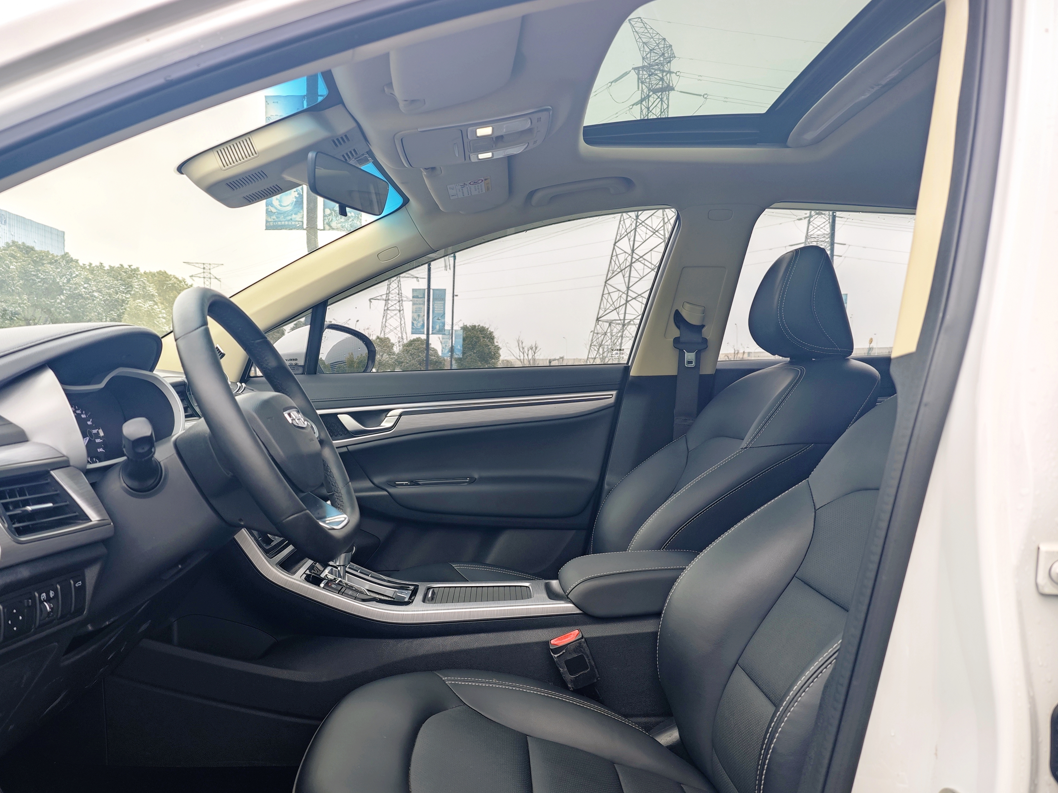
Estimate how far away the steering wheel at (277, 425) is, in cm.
101.9
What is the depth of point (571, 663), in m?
1.283
